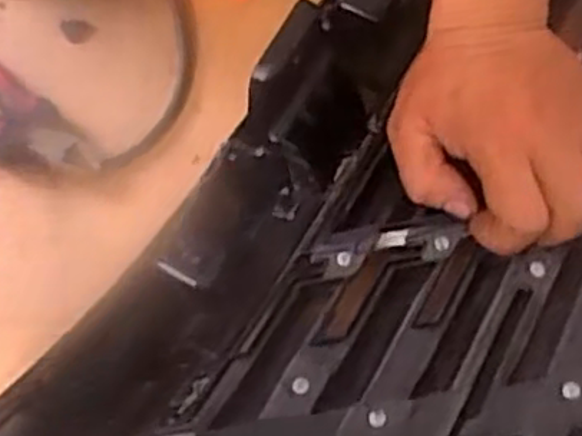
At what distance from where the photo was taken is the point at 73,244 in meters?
0.471

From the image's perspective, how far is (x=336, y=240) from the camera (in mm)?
437

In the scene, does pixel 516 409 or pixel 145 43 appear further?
pixel 145 43

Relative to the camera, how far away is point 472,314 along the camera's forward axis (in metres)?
0.421

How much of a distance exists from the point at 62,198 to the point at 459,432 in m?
0.241

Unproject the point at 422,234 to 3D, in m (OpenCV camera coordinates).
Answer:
(0.065, 0.008, 0.435)

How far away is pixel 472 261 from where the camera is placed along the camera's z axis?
0.417 metres

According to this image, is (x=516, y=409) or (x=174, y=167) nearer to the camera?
(x=516, y=409)

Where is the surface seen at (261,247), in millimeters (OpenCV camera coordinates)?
(-15, 15, 452)

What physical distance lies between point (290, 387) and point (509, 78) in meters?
0.177

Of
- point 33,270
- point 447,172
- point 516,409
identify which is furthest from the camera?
point 33,270

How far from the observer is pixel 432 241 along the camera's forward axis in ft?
1.413

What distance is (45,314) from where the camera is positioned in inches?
18.08

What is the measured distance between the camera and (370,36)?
0.509m

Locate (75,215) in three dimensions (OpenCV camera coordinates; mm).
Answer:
(-118, -1, 474)

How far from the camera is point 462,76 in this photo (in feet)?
1.378

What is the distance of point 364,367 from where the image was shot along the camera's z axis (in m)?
0.421

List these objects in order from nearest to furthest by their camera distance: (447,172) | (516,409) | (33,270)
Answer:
(516,409) → (447,172) → (33,270)

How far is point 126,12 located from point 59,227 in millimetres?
137

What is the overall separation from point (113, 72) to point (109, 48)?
0.052ft

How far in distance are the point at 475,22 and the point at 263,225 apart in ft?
0.487

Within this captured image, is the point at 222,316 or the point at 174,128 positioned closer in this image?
the point at 222,316

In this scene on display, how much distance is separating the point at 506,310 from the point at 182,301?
15.4cm
